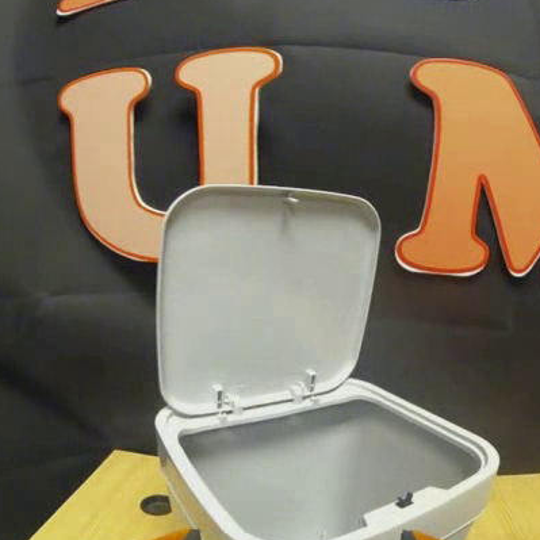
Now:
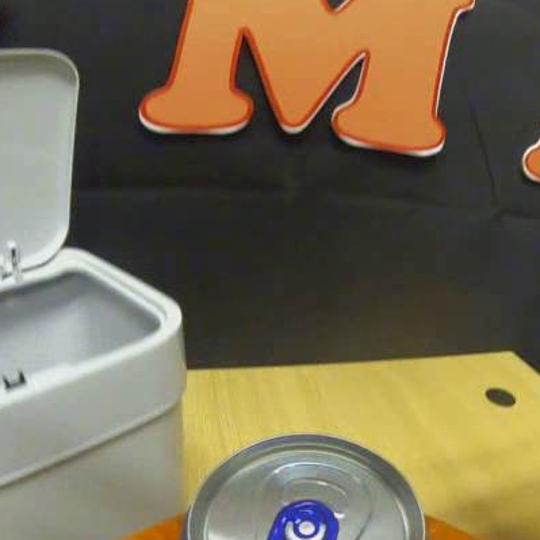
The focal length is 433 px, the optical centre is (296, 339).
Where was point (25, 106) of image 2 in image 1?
[337, 247]
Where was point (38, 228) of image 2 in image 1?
[332, 358]
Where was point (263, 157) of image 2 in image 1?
[491, 298]
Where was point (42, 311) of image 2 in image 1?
[316, 429]
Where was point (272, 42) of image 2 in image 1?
[504, 190]
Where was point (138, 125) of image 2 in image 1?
[394, 263]
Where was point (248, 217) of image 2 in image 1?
[479, 348]
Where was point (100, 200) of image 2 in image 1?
hidden
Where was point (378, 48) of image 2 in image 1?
out of view
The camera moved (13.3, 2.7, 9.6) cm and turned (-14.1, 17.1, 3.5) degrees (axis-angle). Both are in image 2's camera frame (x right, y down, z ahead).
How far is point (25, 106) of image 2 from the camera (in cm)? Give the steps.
Match in image 1: (337, 247)
Lens distortion: too large to triangulate
Depth by eye ≈ 25.1 cm
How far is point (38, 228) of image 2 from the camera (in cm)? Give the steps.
Match in image 1: (332, 358)
Lens distortion: too large to triangulate
Depth by eye ≈ 32.7 cm
